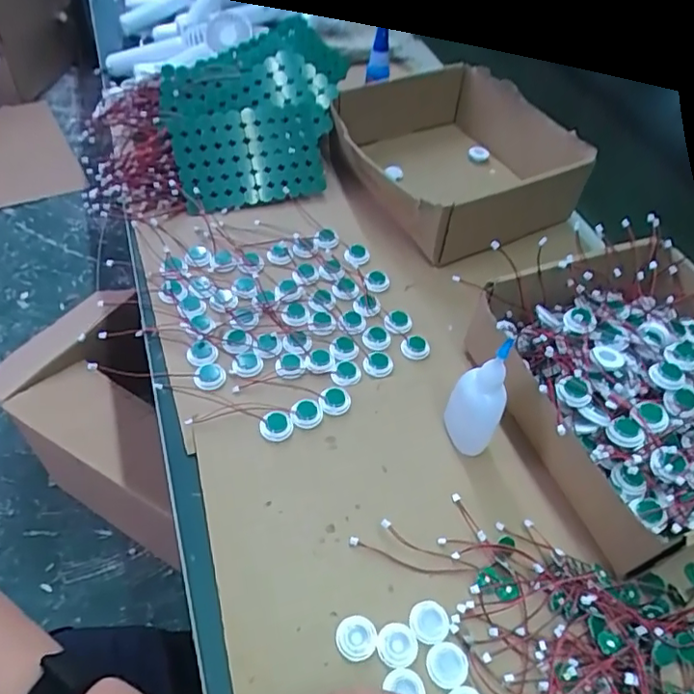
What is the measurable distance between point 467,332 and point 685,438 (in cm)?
17.0

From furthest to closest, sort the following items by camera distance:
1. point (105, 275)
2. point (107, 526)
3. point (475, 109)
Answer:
point (105, 275) > point (107, 526) > point (475, 109)

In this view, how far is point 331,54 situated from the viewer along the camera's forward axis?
671mm

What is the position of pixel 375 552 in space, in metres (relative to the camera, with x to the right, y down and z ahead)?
(0.018, 0.130, 0.361)

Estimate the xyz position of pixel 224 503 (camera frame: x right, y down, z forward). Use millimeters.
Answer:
(-79, 101, 369)

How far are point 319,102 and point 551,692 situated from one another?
1.730ft

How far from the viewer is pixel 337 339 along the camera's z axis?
18.16 inches

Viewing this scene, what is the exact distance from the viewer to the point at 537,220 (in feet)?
1.812

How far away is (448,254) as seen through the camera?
521mm

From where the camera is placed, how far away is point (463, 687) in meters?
0.315

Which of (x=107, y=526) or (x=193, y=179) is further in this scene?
(x=107, y=526)

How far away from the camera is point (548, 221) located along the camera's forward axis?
56.0 cm

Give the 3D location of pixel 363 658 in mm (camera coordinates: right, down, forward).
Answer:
(9, 174, 321)

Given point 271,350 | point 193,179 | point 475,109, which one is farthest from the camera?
point 475,109

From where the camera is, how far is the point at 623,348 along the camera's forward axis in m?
0.409

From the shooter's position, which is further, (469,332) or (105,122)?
(105,122)

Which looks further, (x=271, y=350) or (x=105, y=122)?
(x=105, y=122)

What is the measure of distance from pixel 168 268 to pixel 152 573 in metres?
0.752

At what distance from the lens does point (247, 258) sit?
50.7 centimetres

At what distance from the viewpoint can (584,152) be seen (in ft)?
1.792

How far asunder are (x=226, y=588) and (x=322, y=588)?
0.057 meters

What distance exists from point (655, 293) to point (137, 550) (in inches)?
37.93

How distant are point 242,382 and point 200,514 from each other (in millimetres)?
104
